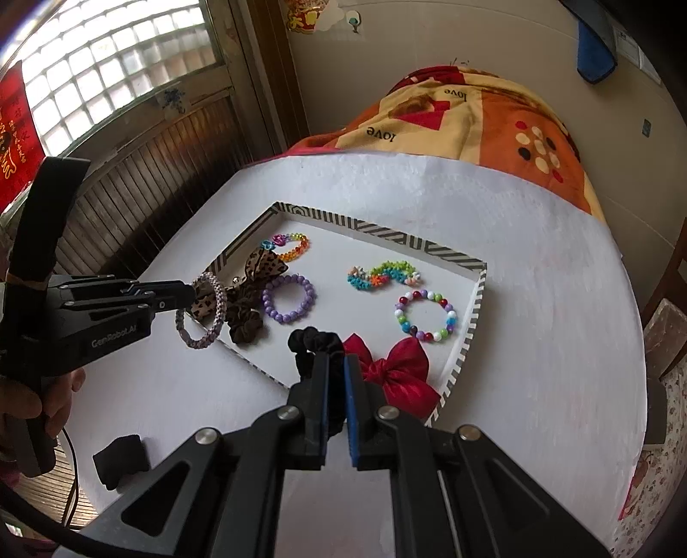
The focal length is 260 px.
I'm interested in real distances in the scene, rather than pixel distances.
line length the spot at pixel (x=436, y=389) to the spot at pixel (x=381, y=122):
45.5 cm
closer to viewer the spot at pixel (x=200, y=193) vs the spot at pixel (x=121, y=197):
the spot at pixel (x=121, y=197)
the spot at pixel (x=381, y=122) distance from lens:
41.4 cm
